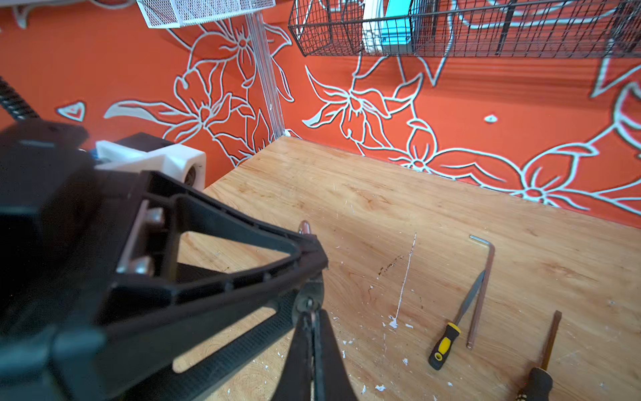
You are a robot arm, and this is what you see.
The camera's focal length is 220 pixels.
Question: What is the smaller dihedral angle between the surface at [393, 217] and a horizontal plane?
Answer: 0°

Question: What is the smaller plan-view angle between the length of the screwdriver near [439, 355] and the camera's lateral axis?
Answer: 43°

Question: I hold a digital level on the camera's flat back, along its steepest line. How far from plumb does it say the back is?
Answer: 41°

